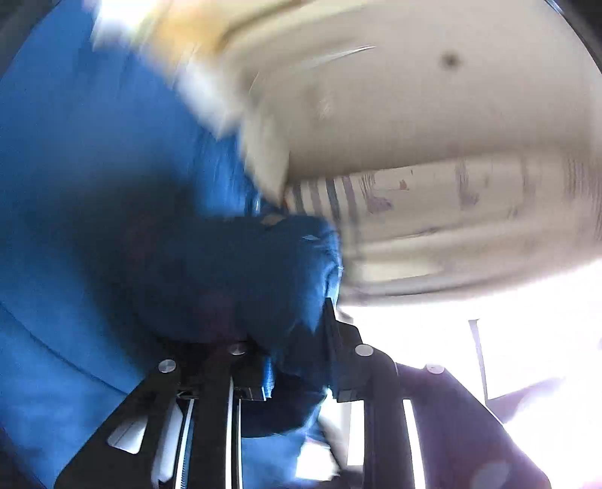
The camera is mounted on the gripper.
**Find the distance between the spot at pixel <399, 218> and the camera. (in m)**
0.777 metres

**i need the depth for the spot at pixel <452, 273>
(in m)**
0.517 metres

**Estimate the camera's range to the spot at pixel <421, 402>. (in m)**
0.055 metres

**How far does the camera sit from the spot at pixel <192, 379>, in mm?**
64 millimetres

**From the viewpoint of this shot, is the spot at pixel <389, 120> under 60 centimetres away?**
no

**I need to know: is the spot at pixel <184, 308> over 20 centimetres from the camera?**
no

